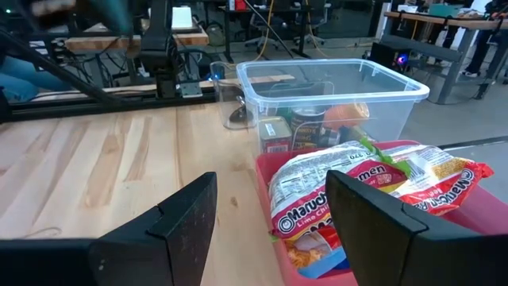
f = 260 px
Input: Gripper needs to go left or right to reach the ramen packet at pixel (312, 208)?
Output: right
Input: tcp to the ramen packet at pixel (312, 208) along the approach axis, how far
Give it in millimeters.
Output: 98
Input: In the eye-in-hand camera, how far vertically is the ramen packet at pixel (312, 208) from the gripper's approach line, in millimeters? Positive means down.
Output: 79
